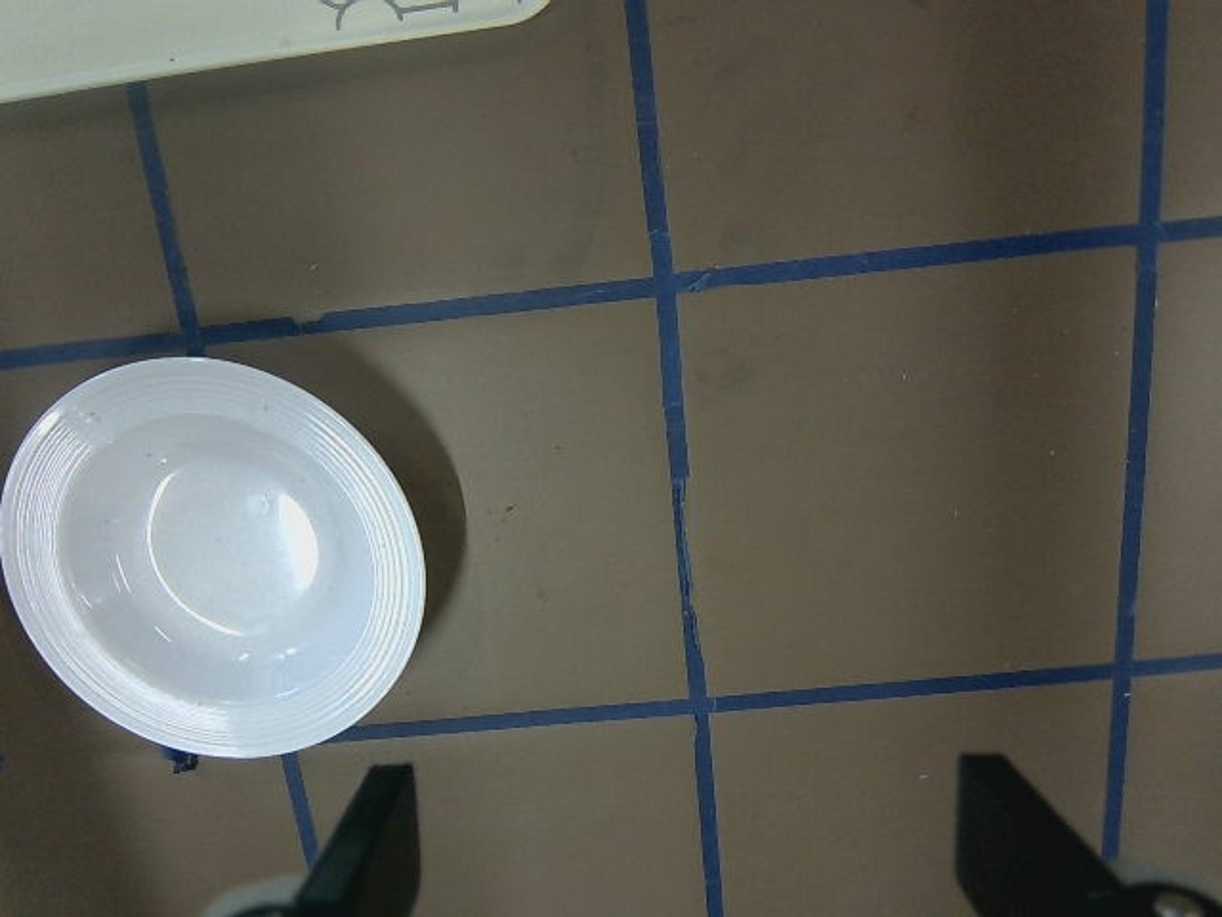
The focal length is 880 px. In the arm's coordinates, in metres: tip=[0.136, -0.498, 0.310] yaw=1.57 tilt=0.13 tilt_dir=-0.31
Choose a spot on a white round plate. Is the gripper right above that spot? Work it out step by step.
White round plate: at (209, 553)
Going straight down, the gripper lands at: (662, 440)
Gap right in the picture: about -0.249 m
Gap up in the picture: about -0.059 m
Picture right, in the arm's axes = (cos(yaw), sin(yaw)) = (cos(1.57), sin(1.57)) = (0.001, 1.000)
Picture up, in the arm's axes = (-sin(yaw), cos(yaw)) = (-1.000, 0.001)
Move = gap right * picture right + gap up * picture up = -0.249 * (0.001, 1.000) + (-0.059) * (-1.000, 0.001) = (0.059, -0.249) m
Target = tip + move = (0.136, -0.498) + (0.059, -0.249) = (0.195, -0.747) m
Distance to move = sqrt(0.059^2 + (-0.249)^2) = 0.256 m
Lined up (within 0.02 m)? 0.256 >= 0.02, so no
